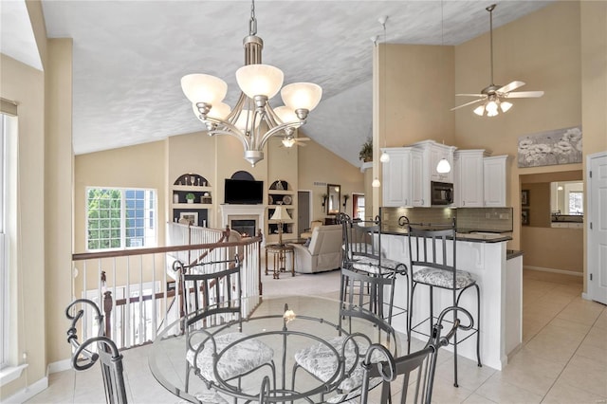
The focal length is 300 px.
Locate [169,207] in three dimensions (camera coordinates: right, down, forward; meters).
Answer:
(-3.56, 0.14, 7.92)

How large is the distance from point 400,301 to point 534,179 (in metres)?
4.91

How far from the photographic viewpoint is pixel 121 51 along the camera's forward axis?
9.42ft

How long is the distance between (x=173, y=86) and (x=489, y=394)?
15.7 ft

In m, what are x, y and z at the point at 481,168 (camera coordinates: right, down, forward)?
(3.46, -0.66, 5.82)

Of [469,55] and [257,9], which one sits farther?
[469,55]

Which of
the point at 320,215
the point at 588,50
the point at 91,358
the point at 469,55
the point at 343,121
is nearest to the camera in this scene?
the point at 91,358

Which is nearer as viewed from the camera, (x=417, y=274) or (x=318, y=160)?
(x=417, y=274)

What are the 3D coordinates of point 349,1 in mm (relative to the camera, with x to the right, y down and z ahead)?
(521, -2271, 3383)

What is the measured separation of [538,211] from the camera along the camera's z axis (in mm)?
6316

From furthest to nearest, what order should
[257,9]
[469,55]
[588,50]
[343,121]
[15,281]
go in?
[343,121] → [469,55] → [588,50] → [257,9] → [15,281]

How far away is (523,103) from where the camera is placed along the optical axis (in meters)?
5.59

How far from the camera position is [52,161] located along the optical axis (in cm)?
250

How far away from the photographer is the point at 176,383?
6.50 ft

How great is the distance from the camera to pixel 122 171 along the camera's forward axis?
7.54 meters

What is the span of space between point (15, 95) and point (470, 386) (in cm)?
394

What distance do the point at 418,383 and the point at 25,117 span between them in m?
2.95

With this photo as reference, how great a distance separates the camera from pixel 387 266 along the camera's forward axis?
3.10 meters

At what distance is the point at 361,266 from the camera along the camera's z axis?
123 inches

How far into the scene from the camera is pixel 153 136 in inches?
286

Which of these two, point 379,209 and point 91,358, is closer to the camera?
point 91,358

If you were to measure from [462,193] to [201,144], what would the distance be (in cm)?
672

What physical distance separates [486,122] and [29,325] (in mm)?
7307
